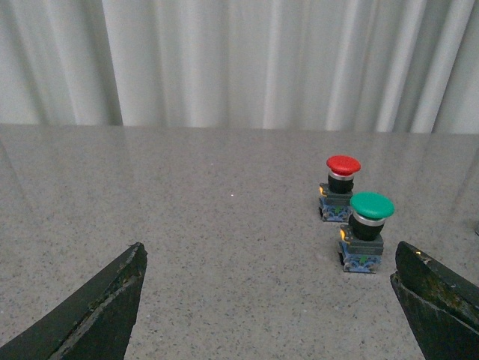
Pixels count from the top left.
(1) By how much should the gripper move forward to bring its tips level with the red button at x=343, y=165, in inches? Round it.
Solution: 9in.
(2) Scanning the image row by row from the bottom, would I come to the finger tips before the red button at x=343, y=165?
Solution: Yes.
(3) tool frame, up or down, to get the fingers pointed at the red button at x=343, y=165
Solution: Down.
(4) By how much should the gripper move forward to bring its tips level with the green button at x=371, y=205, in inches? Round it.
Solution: 6in.
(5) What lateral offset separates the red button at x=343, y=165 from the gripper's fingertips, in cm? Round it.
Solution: Right by 11cm.
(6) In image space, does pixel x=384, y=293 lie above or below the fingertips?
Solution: Below.
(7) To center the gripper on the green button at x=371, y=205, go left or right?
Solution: Right.
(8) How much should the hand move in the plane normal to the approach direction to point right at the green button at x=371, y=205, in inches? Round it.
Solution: Right by 4in; down by 3in.
